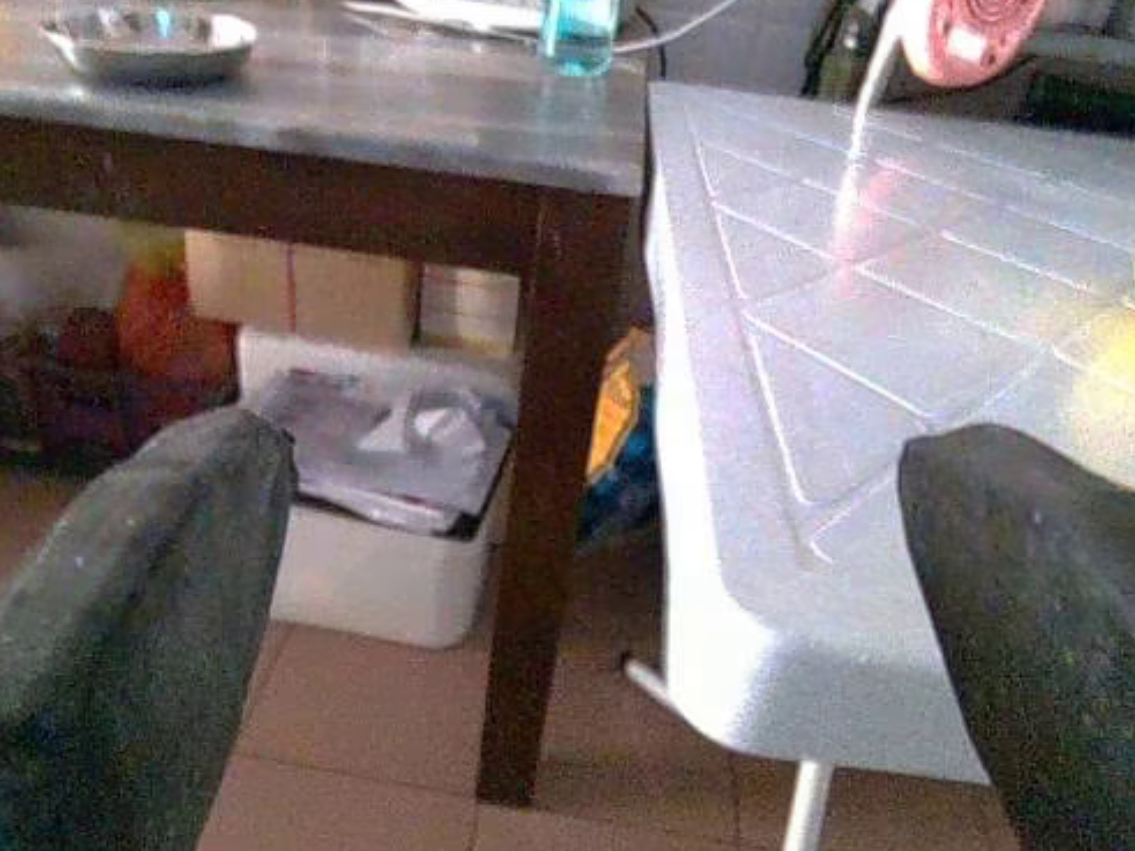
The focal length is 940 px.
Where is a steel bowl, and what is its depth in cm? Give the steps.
Position in the image: (105, 52)
Edge pixels: (54, 46), (253, 46)
Span in pixels = 253 - 54 = 199 px
Actual span ≈ 13.5 cm
Depth = focal length · actual span / span in pixels = 940 · 13.5 / 199 = 63.8 cm
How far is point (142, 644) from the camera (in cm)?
6.6
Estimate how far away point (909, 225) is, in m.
0.544
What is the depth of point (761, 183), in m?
0.598
